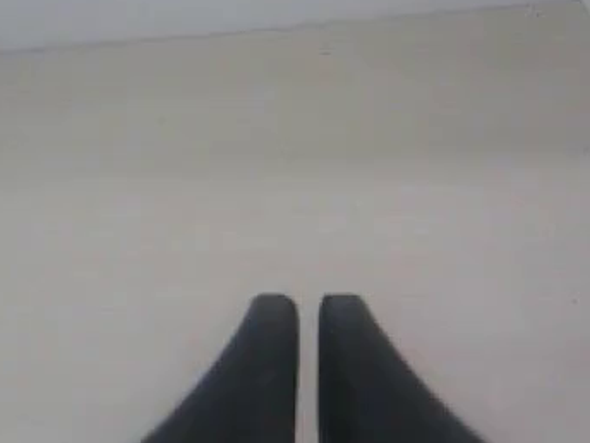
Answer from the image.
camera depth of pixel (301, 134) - 35.2 cm
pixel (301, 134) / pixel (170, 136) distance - 5.8 cm
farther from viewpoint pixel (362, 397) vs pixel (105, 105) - pixel (105, 105)
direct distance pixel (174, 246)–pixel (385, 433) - 22.8 cm
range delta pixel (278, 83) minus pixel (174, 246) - 9.7 cm
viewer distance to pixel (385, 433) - 7.7 cm
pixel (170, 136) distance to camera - 36.6 cm
